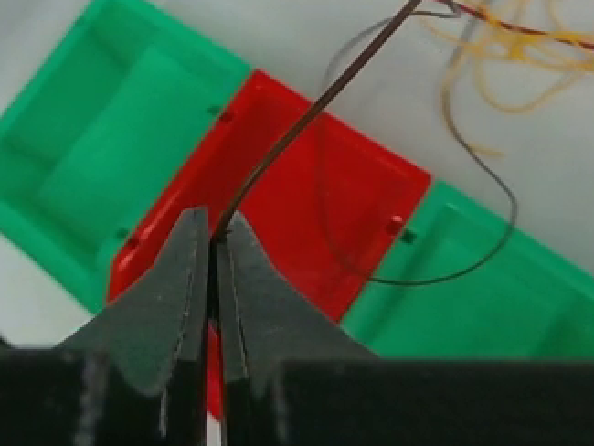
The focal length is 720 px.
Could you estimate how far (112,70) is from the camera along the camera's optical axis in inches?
19.05

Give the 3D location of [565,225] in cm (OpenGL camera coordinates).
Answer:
(15.9, 0.0, -44.7)

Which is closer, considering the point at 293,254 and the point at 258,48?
the point at 293,254

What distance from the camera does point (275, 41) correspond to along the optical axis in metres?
0.50

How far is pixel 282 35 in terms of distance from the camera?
1.630ft

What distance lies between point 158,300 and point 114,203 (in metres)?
0.41

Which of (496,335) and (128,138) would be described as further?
(128,138)

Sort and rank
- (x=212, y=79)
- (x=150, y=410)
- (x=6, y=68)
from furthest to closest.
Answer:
(x=6, y=68)
(x=212, y=79)
(x=150, y=410)

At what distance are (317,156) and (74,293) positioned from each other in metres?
0.17

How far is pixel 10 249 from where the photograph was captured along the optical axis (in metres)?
0.50

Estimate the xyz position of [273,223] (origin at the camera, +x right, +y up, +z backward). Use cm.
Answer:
(-1.6, 0.0, -46.8)

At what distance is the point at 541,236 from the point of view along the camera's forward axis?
448 millimetres

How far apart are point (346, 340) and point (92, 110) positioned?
44.6cm

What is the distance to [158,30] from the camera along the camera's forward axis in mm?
435

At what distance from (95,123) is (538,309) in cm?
31.4

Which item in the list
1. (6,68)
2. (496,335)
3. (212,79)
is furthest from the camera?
(6,68)

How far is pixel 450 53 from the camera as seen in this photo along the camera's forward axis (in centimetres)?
47.7

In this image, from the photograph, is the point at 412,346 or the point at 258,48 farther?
the point at 258,48

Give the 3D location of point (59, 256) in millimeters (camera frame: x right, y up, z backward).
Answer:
(-150, -21, -443)

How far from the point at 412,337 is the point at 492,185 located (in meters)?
0.11

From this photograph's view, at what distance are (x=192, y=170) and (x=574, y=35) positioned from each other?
26.1 centimetres

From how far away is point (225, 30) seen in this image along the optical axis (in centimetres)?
50.4

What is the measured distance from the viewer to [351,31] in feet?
1.61
